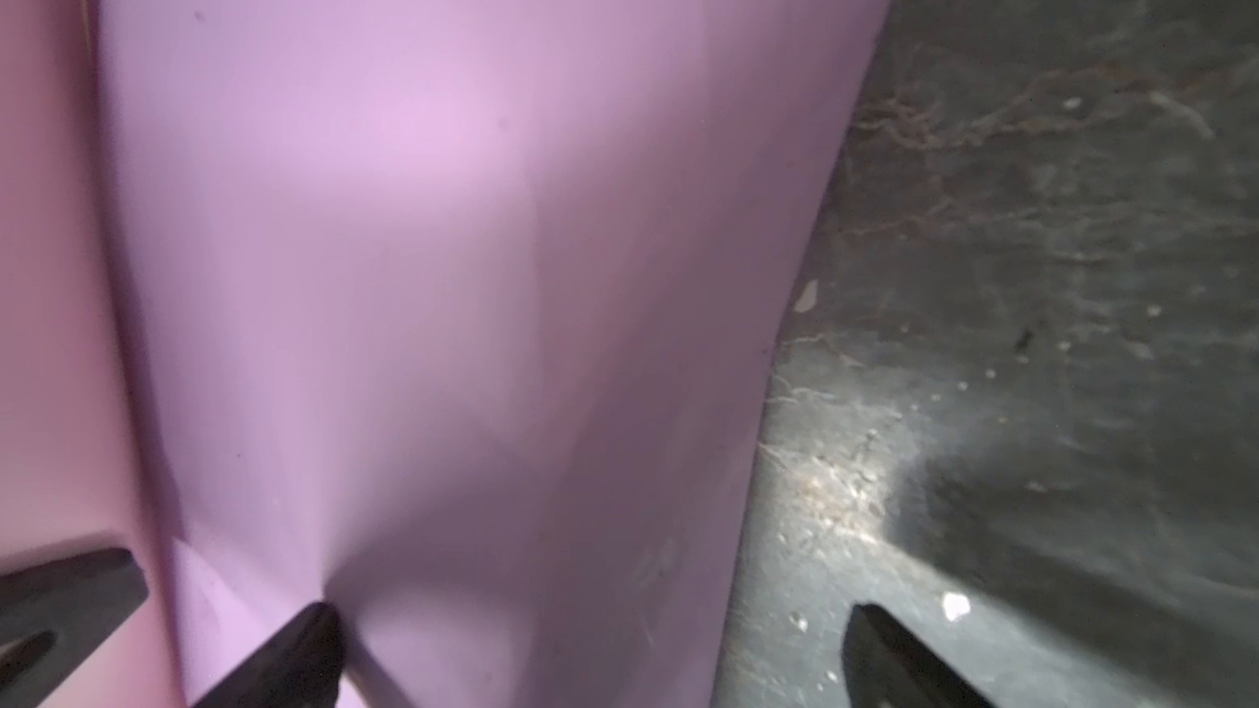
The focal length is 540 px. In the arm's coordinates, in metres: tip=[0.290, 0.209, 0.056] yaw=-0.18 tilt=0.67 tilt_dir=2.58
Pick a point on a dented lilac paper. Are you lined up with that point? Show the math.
Dented lilac paper: at (479, 74)
Spot straight below the gripper: (709, 499)
Offset right in the image ~ 0.007 m (measured parallel to the ground, though from here the point appears left of the landing spot)
Offset up in the image ~ 0.080 m
Image right, in the arm's axes = (cos(yaw), sin(yaw)) = (cos(-0.18), sin(-0.18)) = (0.984, -0.179)
Image up, in the arm's axes = (-sin(yaw), cos(yaw)) = (0.179, 0.984)
Move = offset right * image right + offset up * image up = 0.007 * (0.984, -0.179) + 0.080 * (0.179, 0.984) = (0.021, 0.077) m
Goal = tip + move = (0.290, 0.209) + (0.021, 0.077) = (0.311, 0.286) m
Length of the move = sqrt(0.021**2 + 0.077**2) = 0.080 m
Lined up (within 0.02 m)? 0.080 >= 0.02, so no
